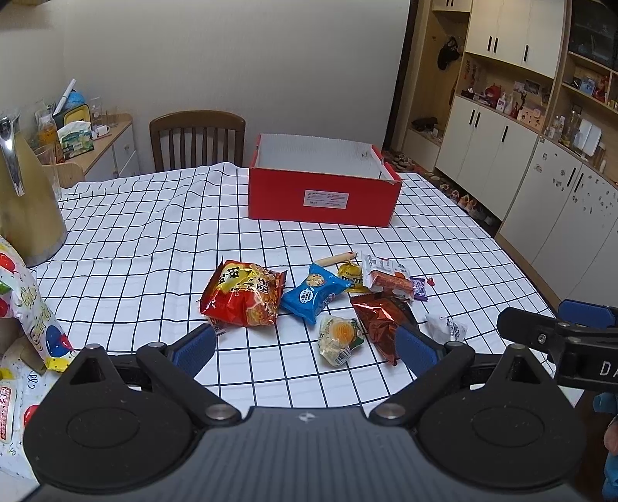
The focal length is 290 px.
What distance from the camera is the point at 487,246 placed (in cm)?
58.4

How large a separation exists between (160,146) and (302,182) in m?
1.024

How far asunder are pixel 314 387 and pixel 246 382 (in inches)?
3.09

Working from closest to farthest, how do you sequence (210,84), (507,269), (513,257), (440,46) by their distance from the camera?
(507,269) → (210,84) → (513,257) → (440,46)

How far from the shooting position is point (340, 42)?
107.0cm

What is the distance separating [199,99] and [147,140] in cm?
31.5

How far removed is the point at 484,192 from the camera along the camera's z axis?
83.02 inches

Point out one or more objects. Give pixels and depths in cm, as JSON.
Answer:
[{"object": "dark red foil pack", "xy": [381, 322], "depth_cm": 33.7}, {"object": "empty red box", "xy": [323, 192], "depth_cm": 51.5}, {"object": "egg-picture pack", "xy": [339, 340], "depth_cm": 32.5}, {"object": "red-orange bag", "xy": [243, 299], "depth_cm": 34.8}, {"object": "blue cookie pack", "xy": [314, 293], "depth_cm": 38.1}, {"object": "white pack", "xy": [445, 328], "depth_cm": 33.8}]

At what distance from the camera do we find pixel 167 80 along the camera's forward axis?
38.75 inches

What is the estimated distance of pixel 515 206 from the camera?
1.808 metres

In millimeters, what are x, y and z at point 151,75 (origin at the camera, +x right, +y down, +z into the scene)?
(-669, -791, 941)

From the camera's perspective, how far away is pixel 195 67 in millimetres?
988

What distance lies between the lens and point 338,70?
3.832 feet

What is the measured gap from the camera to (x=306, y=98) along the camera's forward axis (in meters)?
1.233

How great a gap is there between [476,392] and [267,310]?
11.68 inches

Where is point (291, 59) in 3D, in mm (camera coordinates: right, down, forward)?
(-65, -892, 1084)

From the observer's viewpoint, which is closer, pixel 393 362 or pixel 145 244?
pixel 393 362

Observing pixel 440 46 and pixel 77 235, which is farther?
pixel 440 46
